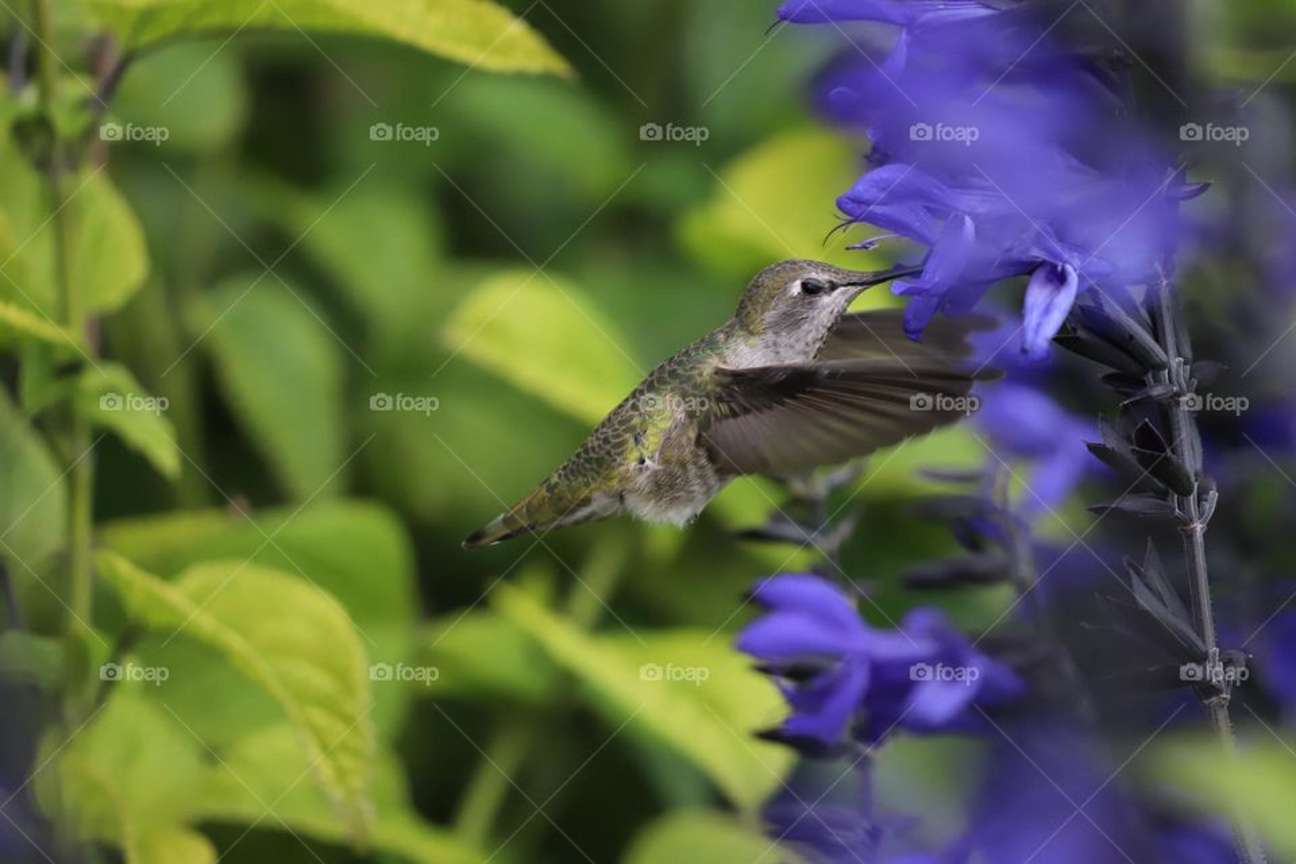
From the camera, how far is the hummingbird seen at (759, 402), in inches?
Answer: Close to 15.8 in.
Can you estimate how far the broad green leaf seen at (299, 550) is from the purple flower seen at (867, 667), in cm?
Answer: I'd say 18.9 cm.
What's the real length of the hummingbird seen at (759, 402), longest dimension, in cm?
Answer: That's around 10.0 cm.
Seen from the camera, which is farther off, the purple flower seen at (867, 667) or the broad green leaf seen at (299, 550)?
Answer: It would be the broad green leaf.
